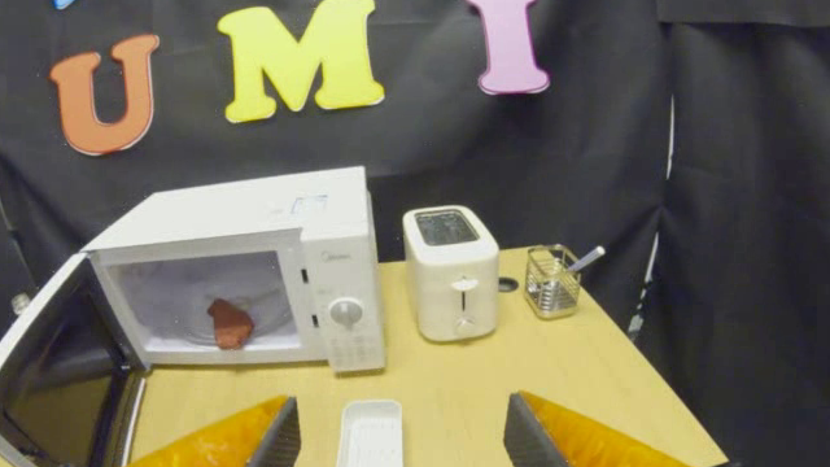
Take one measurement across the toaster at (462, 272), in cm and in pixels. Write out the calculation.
True span: about 12.2 cm
Opposite edges: (414, 278), (498, 268)
Apparent span = sqrt((498 - 414)^2 + (278 - 268)^2) = 85 px
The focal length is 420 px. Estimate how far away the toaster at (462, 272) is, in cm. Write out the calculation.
Distance = focal length * true span / apparent span = 420 * 12.2 / 85 = 60.3 cm
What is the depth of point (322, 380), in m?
0.563
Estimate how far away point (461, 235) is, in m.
0.639
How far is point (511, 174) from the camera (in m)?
0.943
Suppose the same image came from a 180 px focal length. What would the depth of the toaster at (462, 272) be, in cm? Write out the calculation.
Distance = focal length * true span / apparent span = 180 * 12.2 / 85 = 25.8 cm
